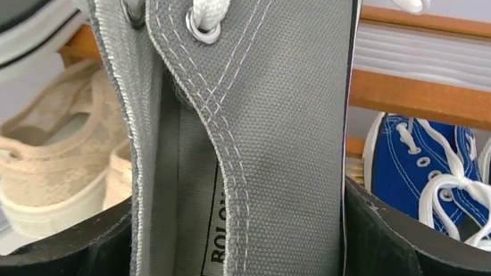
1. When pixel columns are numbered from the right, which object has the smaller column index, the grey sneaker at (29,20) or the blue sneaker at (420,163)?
the blue sneaker
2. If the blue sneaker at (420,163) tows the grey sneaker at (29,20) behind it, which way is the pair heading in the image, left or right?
right
